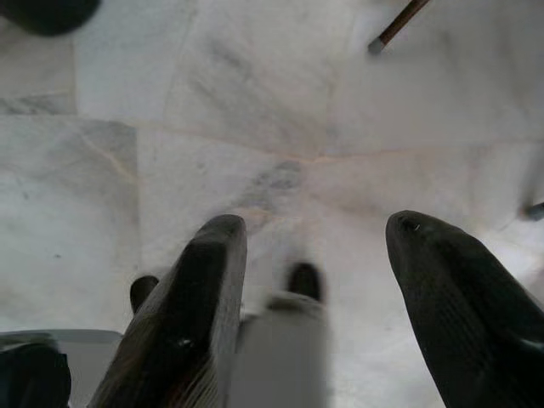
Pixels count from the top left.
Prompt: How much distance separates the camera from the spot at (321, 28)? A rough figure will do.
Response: 0.67 m

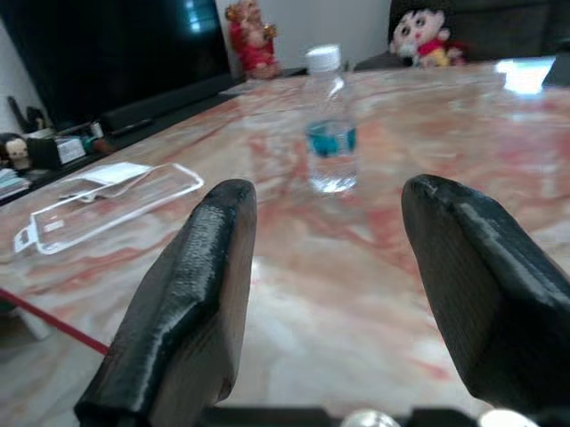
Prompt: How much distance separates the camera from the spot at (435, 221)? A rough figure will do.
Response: 0.08 m

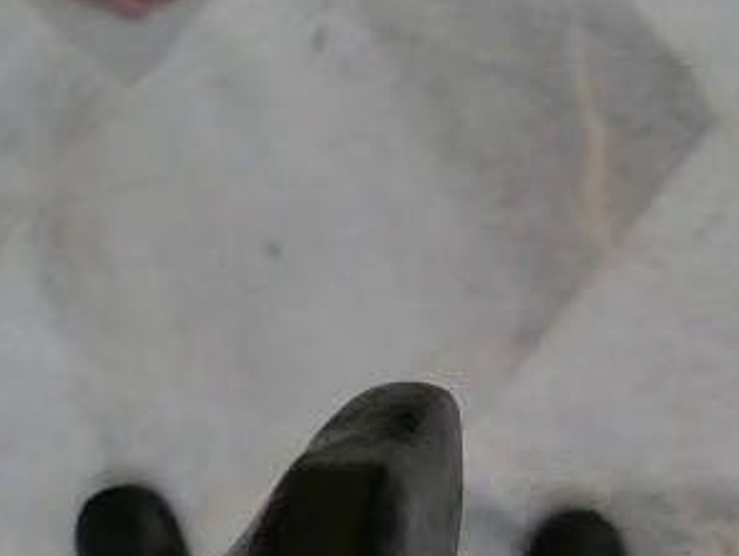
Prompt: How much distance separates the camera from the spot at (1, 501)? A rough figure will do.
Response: 0.73 m

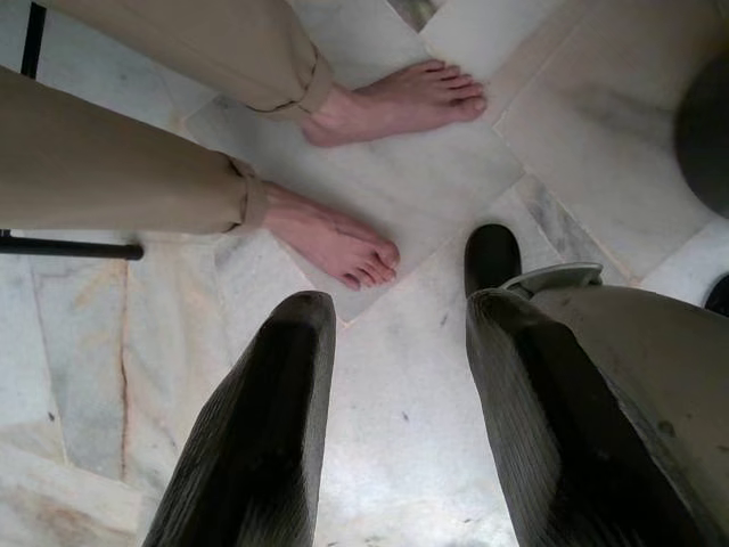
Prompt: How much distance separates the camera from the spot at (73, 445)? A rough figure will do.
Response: 0.77 m

